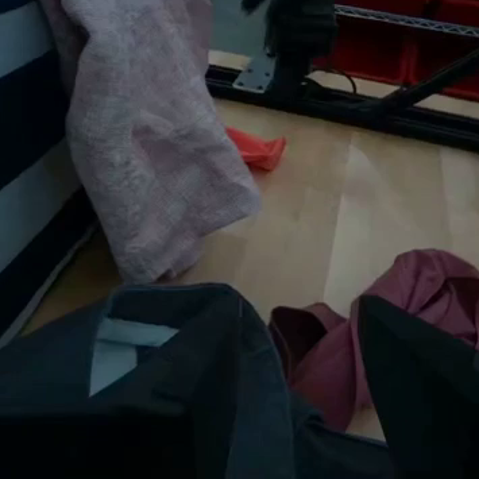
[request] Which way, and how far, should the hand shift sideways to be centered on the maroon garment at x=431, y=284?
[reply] right: 0.129 m
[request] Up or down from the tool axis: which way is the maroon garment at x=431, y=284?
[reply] down
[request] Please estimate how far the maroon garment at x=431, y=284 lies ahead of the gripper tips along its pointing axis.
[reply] 0.233 m
